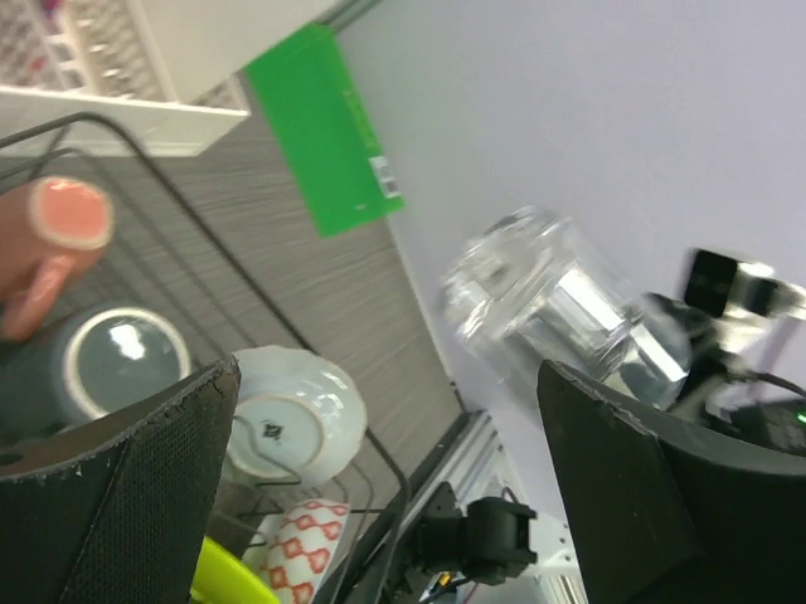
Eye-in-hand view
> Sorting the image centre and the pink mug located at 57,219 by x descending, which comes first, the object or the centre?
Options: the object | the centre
the centre
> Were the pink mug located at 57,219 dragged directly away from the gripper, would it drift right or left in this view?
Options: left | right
left
